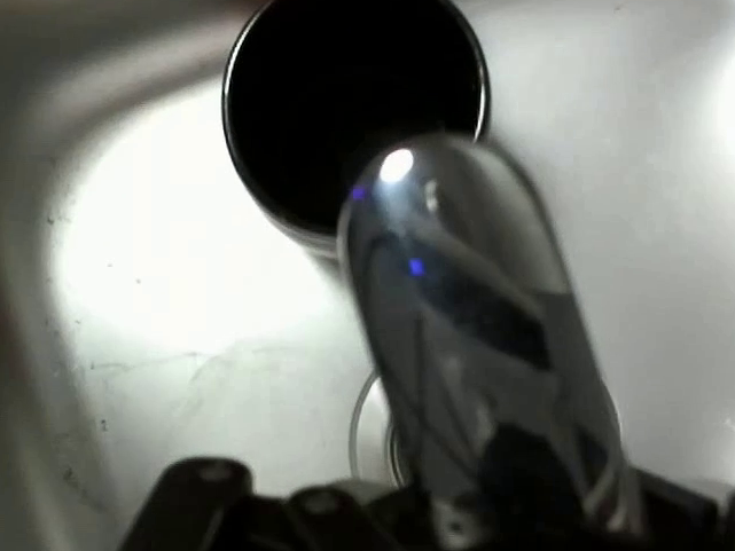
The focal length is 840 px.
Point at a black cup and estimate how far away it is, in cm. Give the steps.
Pixel: (353, 92)
Edge pixels: (241, 179), (453, 4)
Size in the image = sqrt((453 - 241)^2 + (179 - 4)^2) = 275 px
Physical size: about 8.7 cm
Distance = focal length * physical size / size in the image = 840 * 8.7 / 275 = 26.6 cm
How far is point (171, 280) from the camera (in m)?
0.380
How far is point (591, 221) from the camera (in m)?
0.372
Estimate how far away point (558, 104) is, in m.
0.369
